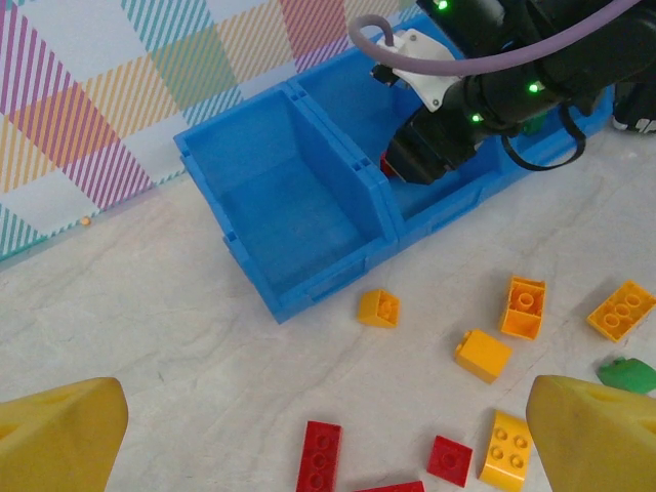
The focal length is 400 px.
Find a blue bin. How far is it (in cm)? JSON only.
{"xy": [290, 179], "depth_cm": 55.2}
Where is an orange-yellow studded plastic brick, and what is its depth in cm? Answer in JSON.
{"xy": [631, 302], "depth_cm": 39.0}
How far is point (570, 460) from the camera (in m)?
0.079
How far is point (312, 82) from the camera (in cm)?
50.0
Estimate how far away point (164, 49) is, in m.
0.480
